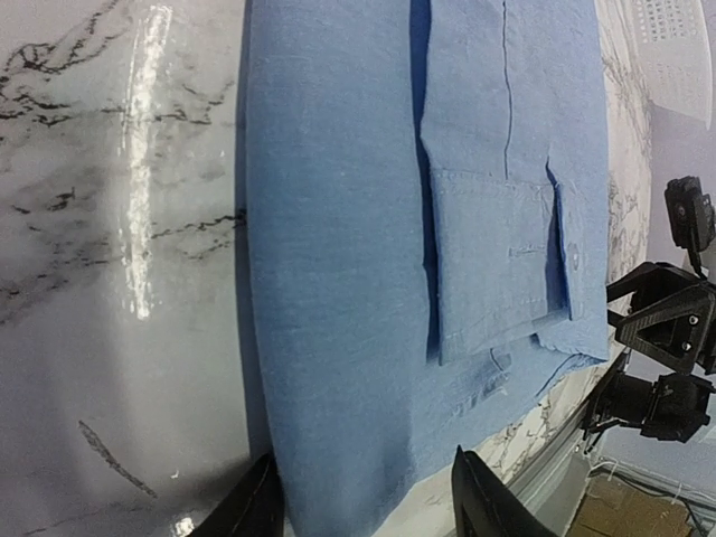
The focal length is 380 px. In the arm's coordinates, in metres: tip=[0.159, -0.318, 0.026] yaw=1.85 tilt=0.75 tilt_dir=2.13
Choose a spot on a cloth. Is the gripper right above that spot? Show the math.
Cloth: at (429, 276)
Where the gripper would land: (358, 465)
Gap right in the image ~ 0.031 m
Gap up in the image ~ 0.047 m
Image right, in the arm's axes = (cos(yaw), sin(yaw)) = (cos(1.85), sin(1.85)) = (-0.276, 0.961)
Image up, in the arm's axes = (-sin(yaw), cos(yaw)) = (-0.961, -0.276)
Move = gap right * image right + gap up * image up = 0.031 * (-0.276, 0.961) + 0.047 * (-0.961, -0.276) = (-0.054, 0.017) m
Target = tip + move = (0.159, -0.318) + (-0.054, 0.017) = (0.105, -0.301) m
Distance to move = sqrt((-0.054)**2 + 0.017**2) = 0.057 m
Lined up (within 0.02 m)? 0.057 >= 0.02, so no
